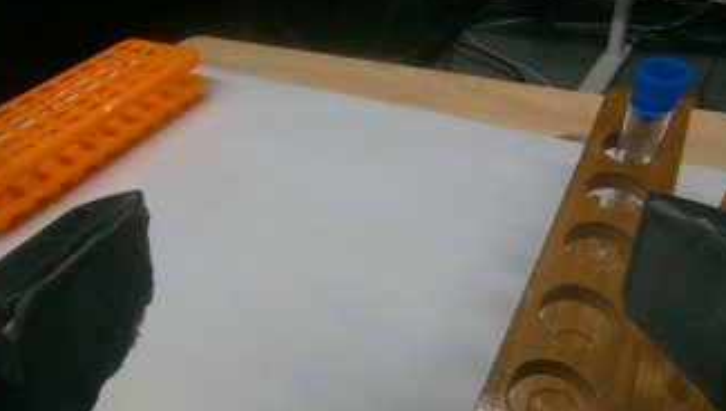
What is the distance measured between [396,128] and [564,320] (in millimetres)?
256

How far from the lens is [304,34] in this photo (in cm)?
163.2

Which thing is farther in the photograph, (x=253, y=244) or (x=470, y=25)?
(x=470, y=25)

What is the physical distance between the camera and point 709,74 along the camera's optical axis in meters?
1.45

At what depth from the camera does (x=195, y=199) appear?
14.22 inches

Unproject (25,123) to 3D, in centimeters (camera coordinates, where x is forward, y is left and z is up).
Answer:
(40.1, 29.3, 7.1)

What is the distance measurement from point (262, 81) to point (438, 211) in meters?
0.27

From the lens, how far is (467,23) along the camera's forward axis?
6.395 feet

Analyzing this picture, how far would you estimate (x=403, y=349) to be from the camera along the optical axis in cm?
24.7

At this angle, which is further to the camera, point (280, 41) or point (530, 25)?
point (530, 25)

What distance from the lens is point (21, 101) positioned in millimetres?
433

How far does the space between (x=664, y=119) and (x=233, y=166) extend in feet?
0.98

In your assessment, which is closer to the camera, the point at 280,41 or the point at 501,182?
the point at 501,182

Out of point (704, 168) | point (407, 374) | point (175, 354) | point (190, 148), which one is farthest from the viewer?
point (190, 148)

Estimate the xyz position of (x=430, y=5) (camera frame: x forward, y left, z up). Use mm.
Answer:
(1685, -234, 702)

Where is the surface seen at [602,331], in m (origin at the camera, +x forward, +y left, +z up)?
(0.151, -0.071, -0.038)

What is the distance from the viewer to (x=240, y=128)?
1.403 feet

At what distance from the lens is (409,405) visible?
226 mm

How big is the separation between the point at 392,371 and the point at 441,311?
0.137 feet

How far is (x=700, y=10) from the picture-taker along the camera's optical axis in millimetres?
1702

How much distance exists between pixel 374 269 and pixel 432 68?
1581mm

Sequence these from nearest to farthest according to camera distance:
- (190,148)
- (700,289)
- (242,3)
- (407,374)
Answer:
(700,289) < (407,374) < (190,148) < (242,3)

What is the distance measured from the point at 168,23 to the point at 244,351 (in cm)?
129.8
